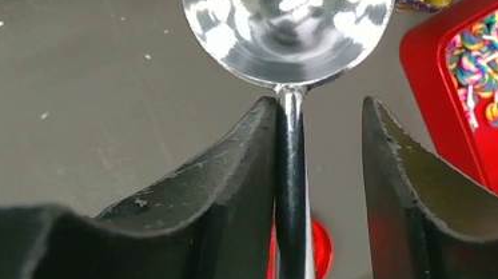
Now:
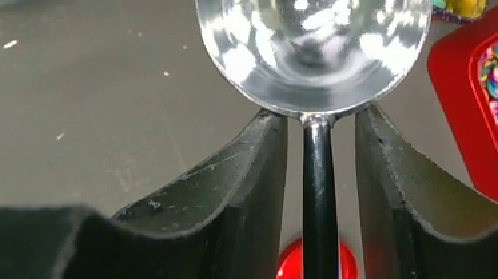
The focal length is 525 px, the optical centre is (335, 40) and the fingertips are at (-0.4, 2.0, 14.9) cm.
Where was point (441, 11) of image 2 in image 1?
out of view
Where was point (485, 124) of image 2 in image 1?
[453, 110]
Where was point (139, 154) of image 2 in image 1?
[121, 133]
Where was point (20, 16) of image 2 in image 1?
out of view
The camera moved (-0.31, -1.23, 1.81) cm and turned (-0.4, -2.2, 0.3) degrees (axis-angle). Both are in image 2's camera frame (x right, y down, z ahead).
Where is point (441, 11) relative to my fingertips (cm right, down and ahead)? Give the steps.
In image 1: out of view, so can't triangulate
Estimated depth ≈ 36.7 cm
Right of the camera = (x - centre x) * depth / focal length = (441 - 335) * 36.7 / 525 = 7.4 cm
Down from the camera = (y - centre y) * depth / focal length = (11 - 40) * 36.7 / 525 = -2.0 cm
From the fingertips = (right, down, depth) - fingertips = (7.4, -2.0, 36.7) - (-0.4, 2.0, 14.9) = (7.8, -4.0, 21.8) cm
Between the fingers? no
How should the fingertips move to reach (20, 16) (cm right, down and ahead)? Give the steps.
In image 1: out of view, so can't triangulate
Estimated depth ≈ 30.6 cm
Right of the camera = (x - centre x) * depth / focal length = (20 - 335) * 30.6 / 525 = -18.4 cm
Down from the camera = (y - centre y) * depth / focal length = (16 - 40) * 30.6 / 525 = -1.4 cm
From the fingertips = (right, down, depth) - fingertips = (-18.4, -1.4, 30.6) - (-0.4, 2.0, 14.9) = (-18.0, -3.4, 15.7) cm
Between the fingers? no
